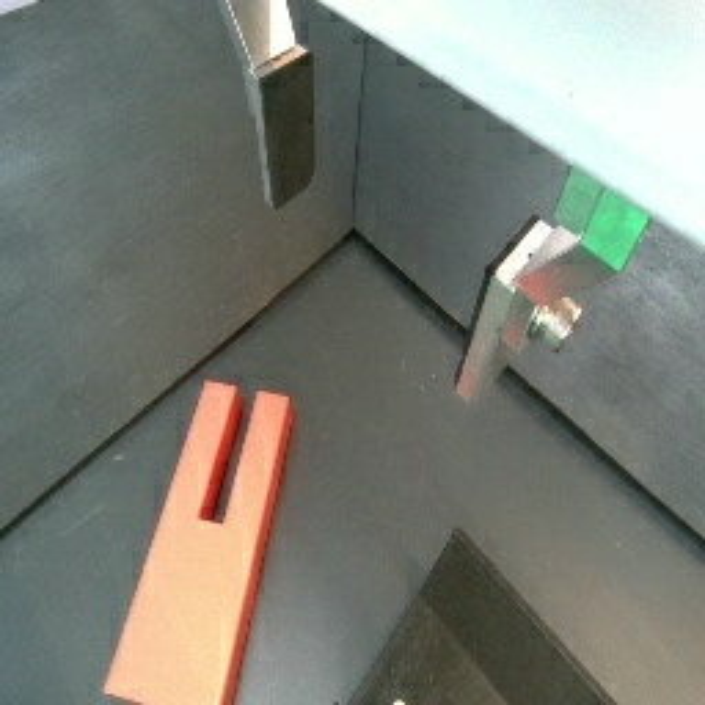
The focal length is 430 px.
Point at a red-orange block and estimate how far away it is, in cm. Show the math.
Location: (185, 634)
Edge pixels: (154, 532), (259, 565)
Size in pixels = sqrt((259 - 154)**2 + (565 - 532)**2) = 110 px
Physical size ~ 6.5 cm
Depth = focal length * physical size / size in pixels = 430 * 6.5 / 110 = 25.4 cm
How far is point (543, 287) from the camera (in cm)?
10.2
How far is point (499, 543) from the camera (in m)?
0.28
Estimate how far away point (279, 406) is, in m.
0.30
